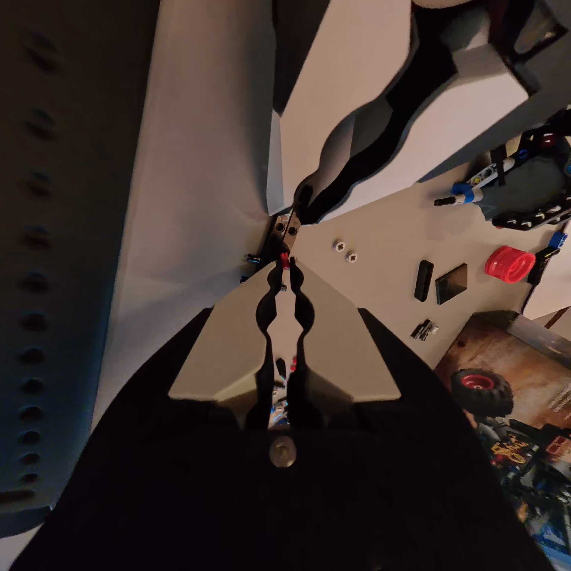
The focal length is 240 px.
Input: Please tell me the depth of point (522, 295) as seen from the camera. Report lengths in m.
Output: Close to 0.279 metres.
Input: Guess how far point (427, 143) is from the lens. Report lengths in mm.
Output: The camera is 88 millimetres from point (427, 143).
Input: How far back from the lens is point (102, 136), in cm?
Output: Depth: 9.7 centimetres.
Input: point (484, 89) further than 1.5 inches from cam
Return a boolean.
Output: True
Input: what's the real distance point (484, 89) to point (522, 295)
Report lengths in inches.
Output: Approximately 12.1 inches.
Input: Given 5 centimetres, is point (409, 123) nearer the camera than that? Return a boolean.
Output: False
